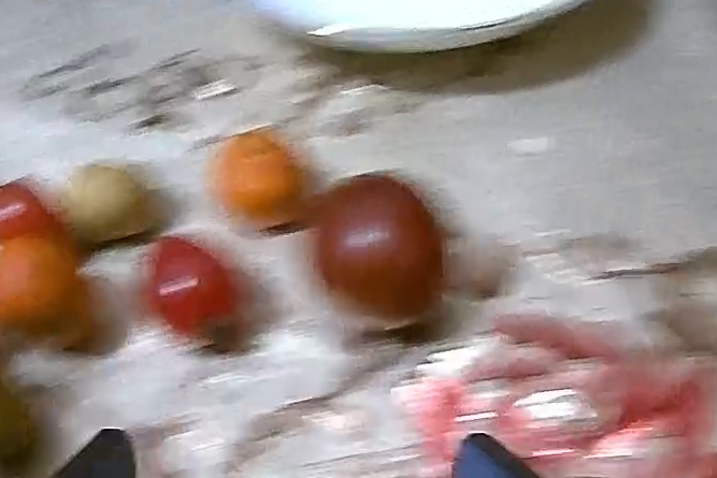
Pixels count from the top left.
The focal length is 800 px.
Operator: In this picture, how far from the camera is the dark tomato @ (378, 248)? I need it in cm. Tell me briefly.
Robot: Looking through the camera, the dark tomato @ (378, 248) is about 19.6 cm away.
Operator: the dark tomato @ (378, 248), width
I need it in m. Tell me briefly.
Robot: The real width of the dark tomato @ (378, 248) is roughly 0.035 m.
